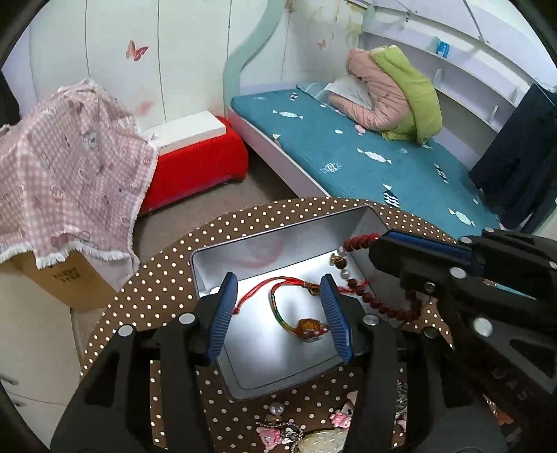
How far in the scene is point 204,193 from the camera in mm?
1214

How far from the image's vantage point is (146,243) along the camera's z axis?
0.97m

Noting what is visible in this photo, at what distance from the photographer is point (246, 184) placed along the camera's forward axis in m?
1.29

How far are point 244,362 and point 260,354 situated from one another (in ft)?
0.05

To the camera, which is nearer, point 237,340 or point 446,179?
point 237,340

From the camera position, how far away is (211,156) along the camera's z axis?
1.03 metres

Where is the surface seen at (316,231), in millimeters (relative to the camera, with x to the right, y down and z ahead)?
(29, 6, 163)

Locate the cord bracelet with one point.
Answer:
[296,310]

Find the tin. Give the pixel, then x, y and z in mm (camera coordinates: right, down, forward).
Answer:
(279, 237), at (0, 9, 149)

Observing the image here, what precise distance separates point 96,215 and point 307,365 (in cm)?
76.6

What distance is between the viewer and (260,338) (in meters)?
0.15

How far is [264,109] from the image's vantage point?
1.07 meters

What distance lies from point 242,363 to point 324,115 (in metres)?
1.23

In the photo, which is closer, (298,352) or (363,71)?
(298,352)

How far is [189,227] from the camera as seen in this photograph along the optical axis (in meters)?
1.06

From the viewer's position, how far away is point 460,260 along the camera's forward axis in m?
0.06

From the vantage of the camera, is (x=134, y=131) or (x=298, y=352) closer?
(x=298, y=352)

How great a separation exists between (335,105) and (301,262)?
4.167ft

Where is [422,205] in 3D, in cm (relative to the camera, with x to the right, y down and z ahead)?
(56.8, -7.7, 70.5)
